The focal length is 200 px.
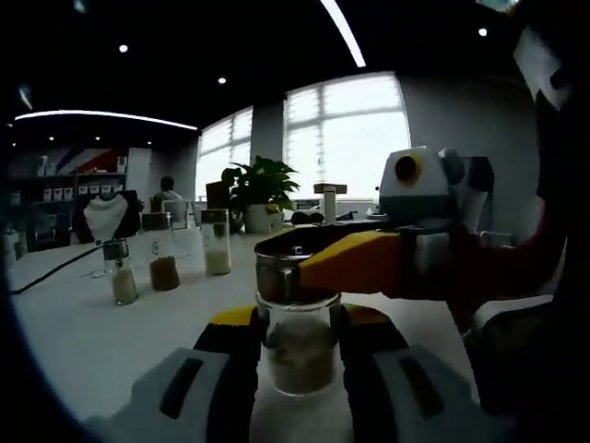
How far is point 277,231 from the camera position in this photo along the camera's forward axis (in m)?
0.878

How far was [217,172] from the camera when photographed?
11.217 feet

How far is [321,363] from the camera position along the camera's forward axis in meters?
0.088

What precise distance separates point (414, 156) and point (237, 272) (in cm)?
34.2

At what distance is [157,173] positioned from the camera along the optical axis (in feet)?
12.926

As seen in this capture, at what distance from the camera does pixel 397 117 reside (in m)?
1.911

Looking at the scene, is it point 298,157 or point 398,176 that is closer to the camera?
point 398,176

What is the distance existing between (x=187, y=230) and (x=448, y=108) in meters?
2.835

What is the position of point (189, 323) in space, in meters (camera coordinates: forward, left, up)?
(0.170, 0.127, -0.116)

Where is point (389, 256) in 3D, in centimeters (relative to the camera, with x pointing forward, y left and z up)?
(7.5, -3.7, -1.5)

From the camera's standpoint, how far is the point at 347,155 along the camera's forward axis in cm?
228.2

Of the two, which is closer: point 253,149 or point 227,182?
point 227,182

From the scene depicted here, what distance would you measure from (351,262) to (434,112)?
2.557 meters

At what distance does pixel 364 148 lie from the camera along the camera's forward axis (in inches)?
85.27

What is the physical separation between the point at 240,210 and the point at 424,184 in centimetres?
82.7

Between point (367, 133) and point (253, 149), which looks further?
point (253, 149)

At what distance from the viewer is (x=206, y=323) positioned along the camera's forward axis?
6.96 inches

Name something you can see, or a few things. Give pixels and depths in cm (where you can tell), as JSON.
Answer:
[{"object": "white worktop", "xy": [83, 342]}, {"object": "seasoning bottle", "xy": [297, 340], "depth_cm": 8.6}, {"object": "metal cap", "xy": [281, 274], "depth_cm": 8.4}]
